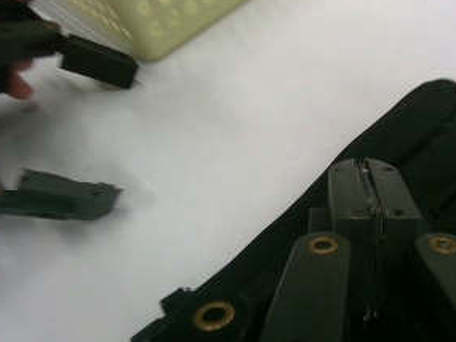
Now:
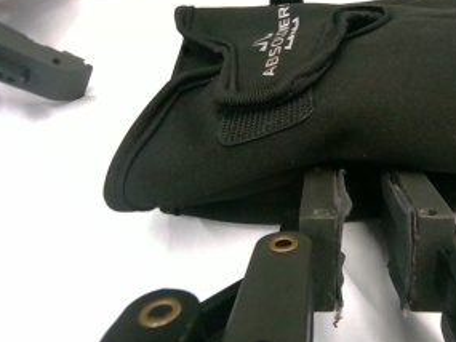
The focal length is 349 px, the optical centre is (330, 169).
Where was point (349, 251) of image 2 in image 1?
hidden
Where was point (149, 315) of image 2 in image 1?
on the gripper
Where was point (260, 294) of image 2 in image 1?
on the gripper
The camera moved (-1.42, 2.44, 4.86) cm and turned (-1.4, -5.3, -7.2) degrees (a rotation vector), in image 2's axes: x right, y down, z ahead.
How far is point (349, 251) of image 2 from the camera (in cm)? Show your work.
Same point in image 1: hidden, so can't triangulate
Estimated depth: about 10.0 cm
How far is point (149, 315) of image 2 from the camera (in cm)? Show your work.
Same point in image 1: it moves with the camera, so can't triangulate
Estimated depth: about 5.2 cm
